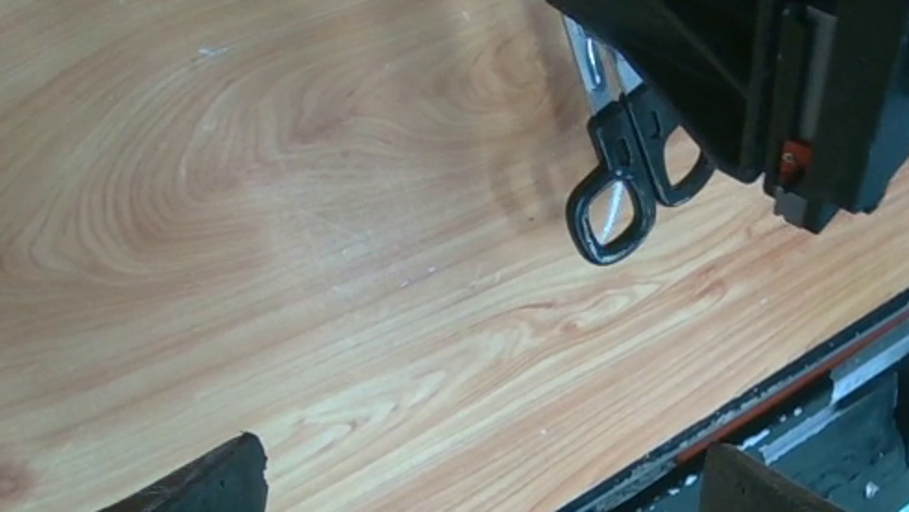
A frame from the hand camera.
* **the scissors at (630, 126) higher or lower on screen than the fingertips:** higher
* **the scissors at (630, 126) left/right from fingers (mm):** 46 right
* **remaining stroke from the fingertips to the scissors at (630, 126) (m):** 0.134
